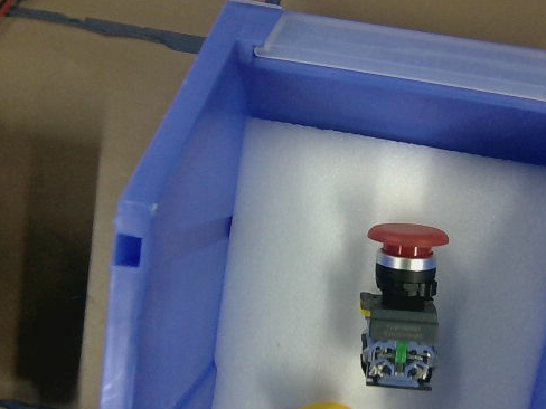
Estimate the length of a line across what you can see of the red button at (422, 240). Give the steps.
True span ≈ 3.7 cm
Endpoints: (376, 240), (448, 240)
Apparent span = 448 − 376 = 72 px
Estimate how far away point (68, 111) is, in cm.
30.5
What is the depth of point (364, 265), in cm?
27.6
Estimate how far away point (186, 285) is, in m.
0.217
